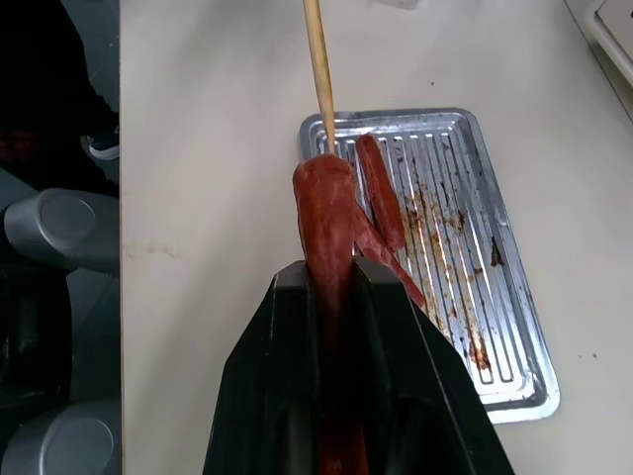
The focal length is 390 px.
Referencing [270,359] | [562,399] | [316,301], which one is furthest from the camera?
[562,399]

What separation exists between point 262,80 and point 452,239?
205 millimetres

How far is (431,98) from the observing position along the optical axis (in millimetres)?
320

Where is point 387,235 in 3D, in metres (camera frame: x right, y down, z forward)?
(0.051, -0.002, 0.260)

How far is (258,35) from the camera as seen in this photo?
1.156ft

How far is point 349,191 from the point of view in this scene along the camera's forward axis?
3.79 inches

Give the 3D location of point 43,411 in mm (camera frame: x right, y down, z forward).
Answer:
(-242, 157, 351)

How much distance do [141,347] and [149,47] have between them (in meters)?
0.264

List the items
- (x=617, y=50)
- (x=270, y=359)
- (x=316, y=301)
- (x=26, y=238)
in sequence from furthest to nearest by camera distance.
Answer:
(x=26, y=238), (x=617, y=50), (x=316, y=301), (x=270, y=359)

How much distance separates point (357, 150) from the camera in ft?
0.958

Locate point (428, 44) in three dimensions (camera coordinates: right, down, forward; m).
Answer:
(0.105, -0.171, 0.342)

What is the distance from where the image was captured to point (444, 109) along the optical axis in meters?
0.308

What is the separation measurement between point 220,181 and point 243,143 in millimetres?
37

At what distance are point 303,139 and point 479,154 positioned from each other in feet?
0.438

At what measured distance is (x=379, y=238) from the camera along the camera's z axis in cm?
25.9

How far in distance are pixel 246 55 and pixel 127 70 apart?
0.345ft

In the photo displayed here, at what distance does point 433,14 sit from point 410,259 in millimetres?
241

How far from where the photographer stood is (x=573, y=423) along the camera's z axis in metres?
0.236

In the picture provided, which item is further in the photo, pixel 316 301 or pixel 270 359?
pixel 316 301

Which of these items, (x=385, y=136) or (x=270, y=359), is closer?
(x=270, y=359)

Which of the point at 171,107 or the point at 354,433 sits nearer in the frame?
the point at 354,433

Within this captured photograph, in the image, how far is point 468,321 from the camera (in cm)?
25.5

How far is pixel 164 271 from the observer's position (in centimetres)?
28.4
